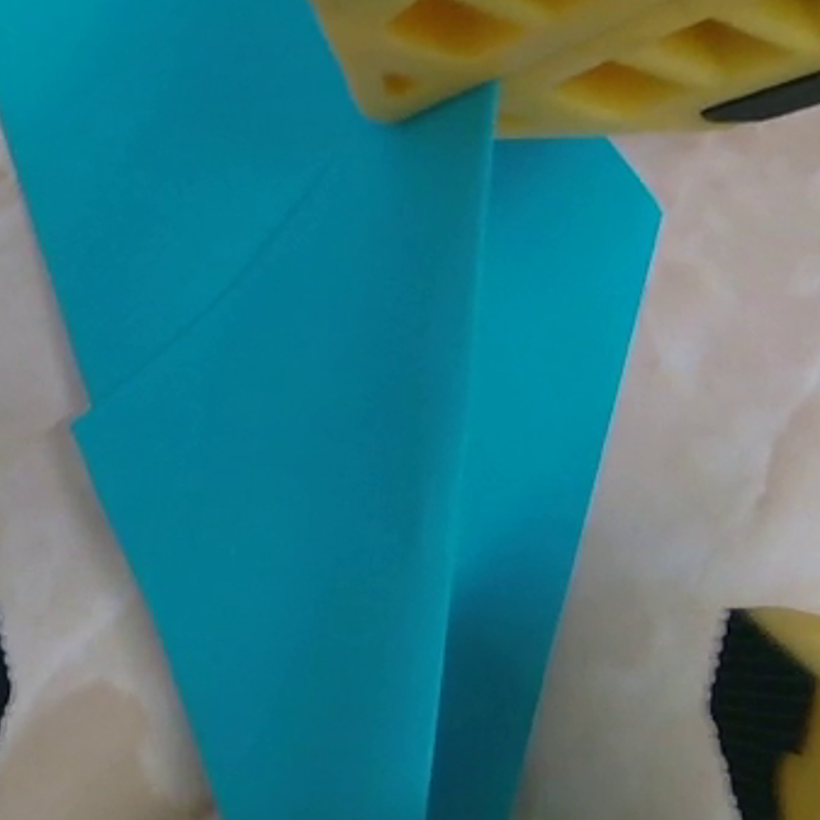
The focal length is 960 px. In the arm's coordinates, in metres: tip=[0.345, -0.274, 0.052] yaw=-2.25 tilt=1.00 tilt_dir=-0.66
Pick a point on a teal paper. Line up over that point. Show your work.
Teal paper: pixel (273, 500)
Spot straight below the gripper: (366, 690)
Gap right in the picture ~ -0.012 m
Gap up in the picture ~ 0.023 m
Picture right, in the arm's axes = (cos(yaw), sin(yaw)) = (cos(-2.25), sin(-2.25)) = (-0.628, -0.778)
Picture up, in the arm's axes = (-sin(yaw), cos(yaw)) = (0.778, -0.628)
Move = gap right * picture right + gap up * picture up = -0.012 * (-0.628, -0.778) + 0.023 * (0.778, -0.628) = (0.025, -0.005) m
Goal = tip + move = (0.345, -0.274) + (0.025, -0.005) = (0.370, -0.279) m
Distance to move = sqrt(0.025**2 + (-0.005)**2) = 0.025 m
Lined up before the move (within 0.02 m)? 0.025 >= 0.02, so no
